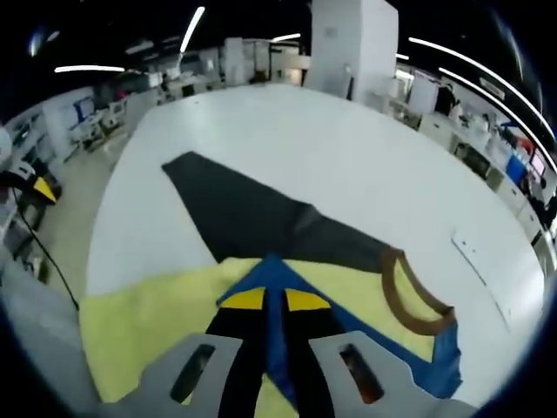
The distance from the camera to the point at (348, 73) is 185.9 cm.
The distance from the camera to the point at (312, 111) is 66.7 cm.
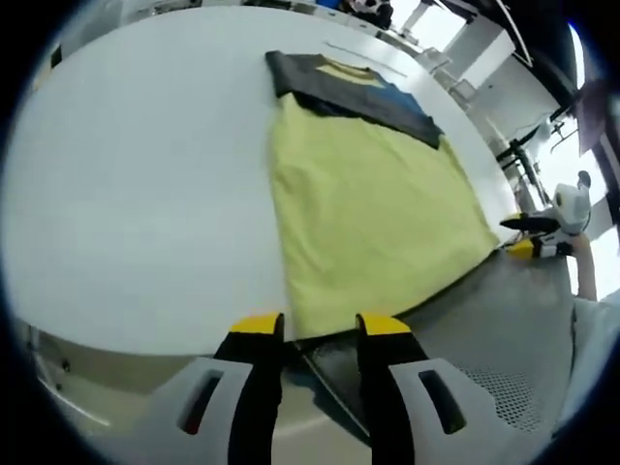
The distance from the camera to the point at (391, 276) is 16.3 cm.
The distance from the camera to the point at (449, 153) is 31.5 cm.
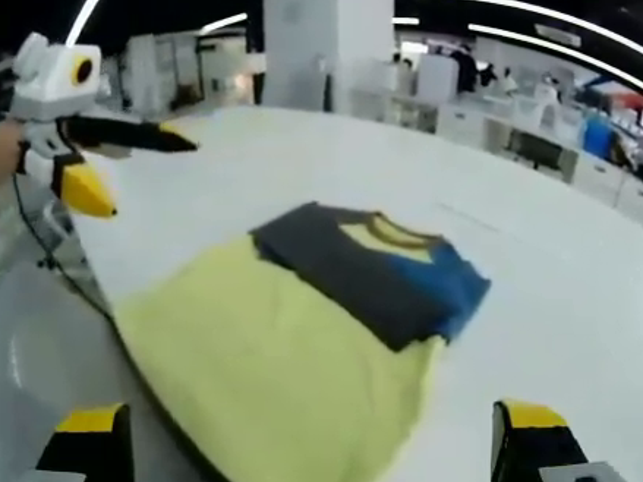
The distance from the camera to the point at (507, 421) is 7.6 cm.
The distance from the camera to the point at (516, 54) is 478.9 cm.
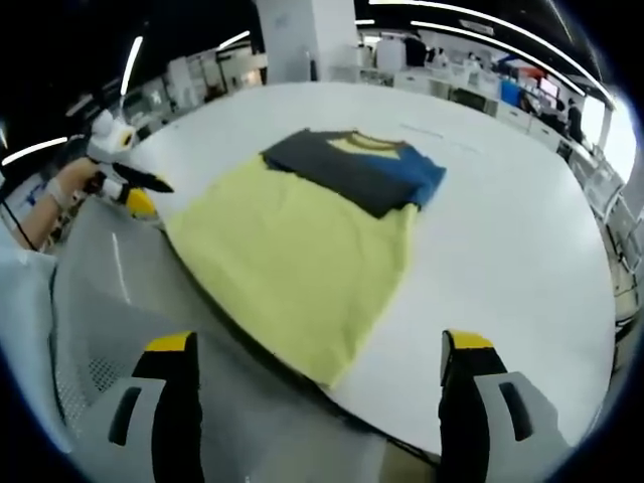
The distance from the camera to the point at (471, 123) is 53.2 cm.
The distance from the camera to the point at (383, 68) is 177.1 cm.
